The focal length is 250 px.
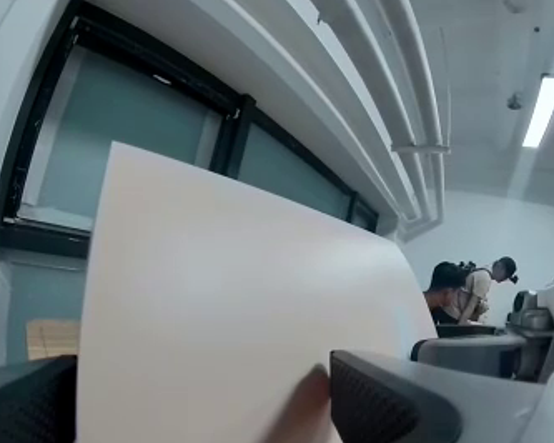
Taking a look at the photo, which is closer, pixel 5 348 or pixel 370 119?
pixel 5 348

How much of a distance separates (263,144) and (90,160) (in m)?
1.025

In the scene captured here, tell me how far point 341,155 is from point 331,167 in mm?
312

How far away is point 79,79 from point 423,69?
149.6 cm

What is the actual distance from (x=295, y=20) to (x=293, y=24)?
0.071 feet

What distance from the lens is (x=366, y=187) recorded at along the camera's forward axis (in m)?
2.498

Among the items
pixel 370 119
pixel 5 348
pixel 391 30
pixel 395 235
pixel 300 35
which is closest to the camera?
pixel 5 348

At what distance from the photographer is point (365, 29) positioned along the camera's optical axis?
0.960 m

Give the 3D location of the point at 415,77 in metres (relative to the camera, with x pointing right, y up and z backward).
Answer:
(0.708, 0.703, -1.145)

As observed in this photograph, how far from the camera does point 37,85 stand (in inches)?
20.79

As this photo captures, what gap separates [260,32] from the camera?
0.964 meters

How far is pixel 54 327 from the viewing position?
422mm

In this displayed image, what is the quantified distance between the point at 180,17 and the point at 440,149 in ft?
6.033

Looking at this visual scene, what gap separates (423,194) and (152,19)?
3134mm

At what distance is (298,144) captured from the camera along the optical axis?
179.2 centimetres

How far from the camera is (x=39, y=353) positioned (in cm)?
31.4

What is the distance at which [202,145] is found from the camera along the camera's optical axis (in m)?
1.208

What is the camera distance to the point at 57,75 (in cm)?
59.4

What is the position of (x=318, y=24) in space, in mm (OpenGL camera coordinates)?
(214, 836, -954)

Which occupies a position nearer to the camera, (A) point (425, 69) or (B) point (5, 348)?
(B) point (5, 348)

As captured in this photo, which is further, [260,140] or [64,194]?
[260,140]

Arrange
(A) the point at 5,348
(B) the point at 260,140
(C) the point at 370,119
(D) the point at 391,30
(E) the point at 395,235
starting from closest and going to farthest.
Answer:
(A) the point at 5,348 → (D) the point at 391,30 → (B) the point at 260,140 → (C) the point at 370,119 → (E) the point at 395,235

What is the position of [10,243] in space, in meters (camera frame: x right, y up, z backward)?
(-0.864, -0.063, -0.536)
